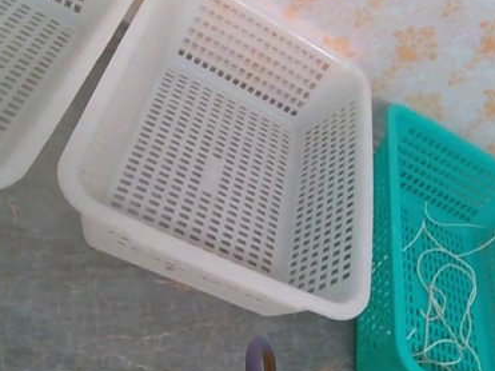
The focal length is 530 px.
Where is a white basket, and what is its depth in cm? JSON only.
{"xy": [215, 164], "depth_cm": 56.4}
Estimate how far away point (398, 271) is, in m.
0.467
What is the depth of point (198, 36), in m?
0.602
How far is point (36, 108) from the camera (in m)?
0.486
